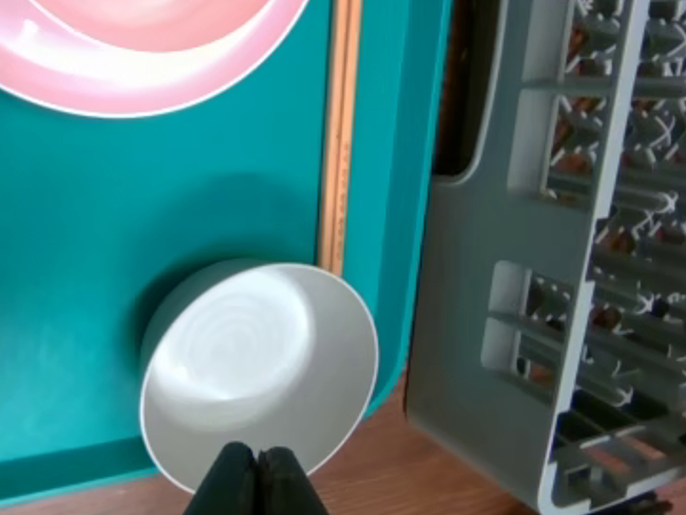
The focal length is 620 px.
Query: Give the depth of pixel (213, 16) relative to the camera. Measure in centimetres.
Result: 23.5 centimeters
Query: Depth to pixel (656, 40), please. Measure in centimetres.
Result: 38.6 centimeters
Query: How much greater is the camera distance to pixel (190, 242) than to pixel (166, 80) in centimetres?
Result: 4.2 centimeters
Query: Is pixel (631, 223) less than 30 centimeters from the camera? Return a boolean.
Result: false
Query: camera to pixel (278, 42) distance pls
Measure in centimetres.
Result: 26.1 centimeters
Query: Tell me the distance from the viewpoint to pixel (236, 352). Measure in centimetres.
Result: 31.7 centimeters
